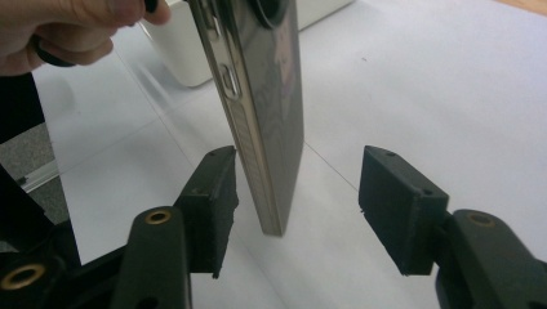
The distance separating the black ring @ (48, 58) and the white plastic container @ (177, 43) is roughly 115 millimeters.
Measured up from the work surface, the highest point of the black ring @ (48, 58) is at 125 millimeters.
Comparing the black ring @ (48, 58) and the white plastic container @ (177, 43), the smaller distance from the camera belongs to the black ring.
